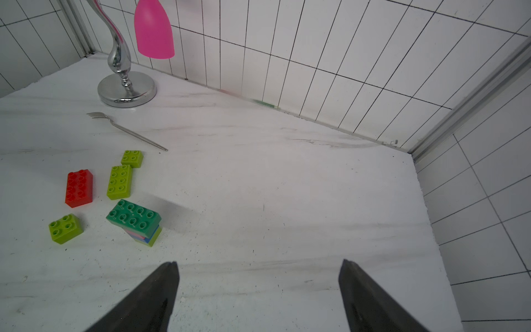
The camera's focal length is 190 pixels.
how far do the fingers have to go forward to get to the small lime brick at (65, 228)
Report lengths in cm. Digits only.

16.1

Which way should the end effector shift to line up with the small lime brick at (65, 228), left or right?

left

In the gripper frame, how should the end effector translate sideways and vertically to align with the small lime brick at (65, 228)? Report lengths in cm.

left by 31.5 / down by 13.1

